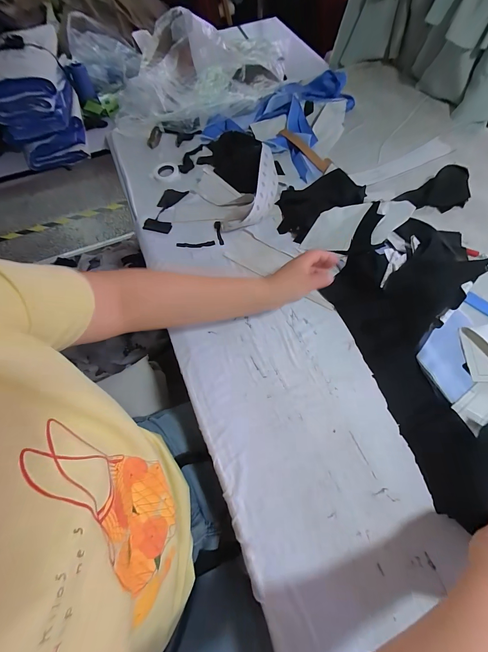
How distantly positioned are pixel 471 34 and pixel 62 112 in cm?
105.0

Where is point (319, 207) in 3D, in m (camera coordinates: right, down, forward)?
(0.151, -0.239, 0.536)

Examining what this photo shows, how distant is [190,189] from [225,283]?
0.365 metres

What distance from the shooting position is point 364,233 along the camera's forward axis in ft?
1.631

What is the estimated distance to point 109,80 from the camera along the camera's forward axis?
950 millimetres

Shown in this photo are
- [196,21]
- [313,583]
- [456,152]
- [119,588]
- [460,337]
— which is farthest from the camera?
[196,21]

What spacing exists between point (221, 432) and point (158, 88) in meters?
0.920

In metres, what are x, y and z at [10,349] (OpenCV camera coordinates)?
(-0.175, 0.017, 0.207)

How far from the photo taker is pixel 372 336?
1.463 feet

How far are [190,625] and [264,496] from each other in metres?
0.277

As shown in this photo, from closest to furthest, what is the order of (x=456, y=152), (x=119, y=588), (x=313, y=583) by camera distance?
(x=119, y=588)
(x=313, y=583)
(x=456, y=152)

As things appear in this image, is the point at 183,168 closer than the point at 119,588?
No

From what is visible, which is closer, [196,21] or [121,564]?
[121,564]

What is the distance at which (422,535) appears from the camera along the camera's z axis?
1.127 ft

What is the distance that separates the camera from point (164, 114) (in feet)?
2.373

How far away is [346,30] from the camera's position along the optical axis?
87.7 cm

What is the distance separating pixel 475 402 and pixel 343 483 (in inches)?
8.71

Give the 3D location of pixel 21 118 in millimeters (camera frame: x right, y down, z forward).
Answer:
(-617, -577, 753)

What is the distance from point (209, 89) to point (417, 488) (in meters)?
1.129

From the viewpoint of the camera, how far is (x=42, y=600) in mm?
156

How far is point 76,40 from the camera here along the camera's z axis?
934 mm

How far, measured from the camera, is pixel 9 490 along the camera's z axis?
18.6 cm

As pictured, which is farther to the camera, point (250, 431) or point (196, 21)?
point (196, 21)
